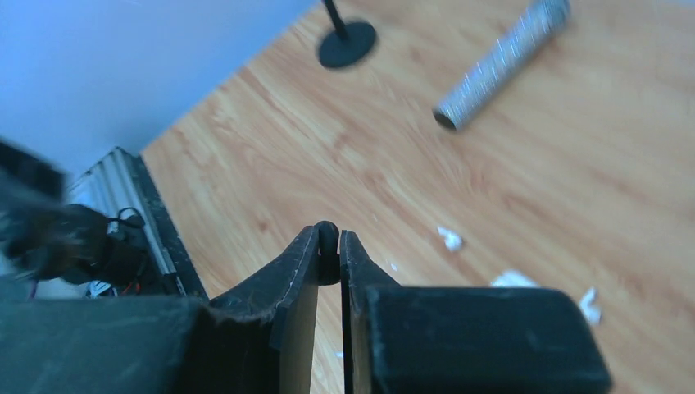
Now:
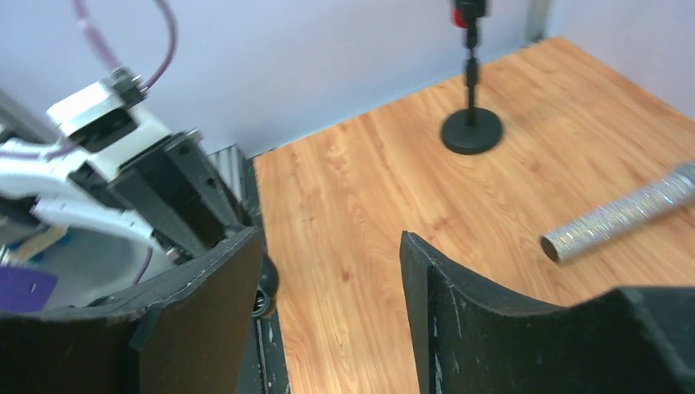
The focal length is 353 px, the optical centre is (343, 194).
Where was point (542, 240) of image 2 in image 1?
[437, 117]
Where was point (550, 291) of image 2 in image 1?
[457, 160]
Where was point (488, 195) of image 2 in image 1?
[378, 97]
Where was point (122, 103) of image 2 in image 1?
moved
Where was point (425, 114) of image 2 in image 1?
[299, 45]
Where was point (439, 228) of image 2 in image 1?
[341, 145]
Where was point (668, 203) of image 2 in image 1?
[532, 37]
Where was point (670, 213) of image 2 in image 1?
[538, 49]
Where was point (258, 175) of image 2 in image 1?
[150, 167]
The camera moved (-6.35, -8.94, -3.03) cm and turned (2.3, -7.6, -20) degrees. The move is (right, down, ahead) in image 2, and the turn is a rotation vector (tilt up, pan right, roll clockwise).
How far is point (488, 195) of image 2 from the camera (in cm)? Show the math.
In image 1: (378, 97)
Lens distortion: small
Without the rotation = (378, 97) rotated by (-2.3, 7.6, 20) degrees = (454, 136)
Shift in y = 136 - 195 = -59 px
Pixels from centre = 136 - 194 = -58 px
Depth = (focal length × move down - pixels from centre × move ahead) / shift = (353 × (-8.94) - (-58) × (-3.03)) / (-59) = (-3155.82 - 175.74) / (-59) = -3331.56 / (-59) = 56.5 cm
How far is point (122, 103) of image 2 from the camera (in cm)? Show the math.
In image 1: it moved, so can't triangulate
Depth by eye ≈ 24.6 cm
